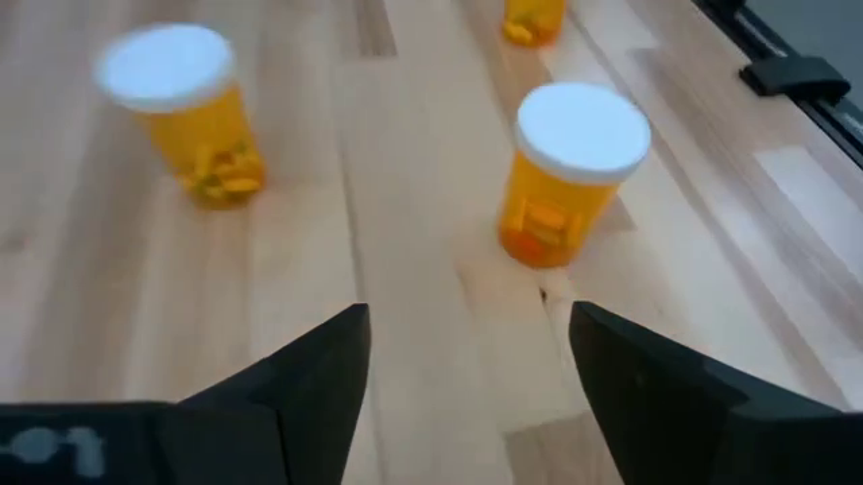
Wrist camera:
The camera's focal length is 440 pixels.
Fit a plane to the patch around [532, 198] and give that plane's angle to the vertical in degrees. Roughly 5°
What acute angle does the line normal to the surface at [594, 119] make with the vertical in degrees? Roughly 1°
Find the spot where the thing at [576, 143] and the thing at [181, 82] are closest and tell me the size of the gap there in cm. Roughly 11 cm
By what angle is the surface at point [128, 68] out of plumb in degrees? Roughly 87°
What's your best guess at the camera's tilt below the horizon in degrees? Roughly 57°
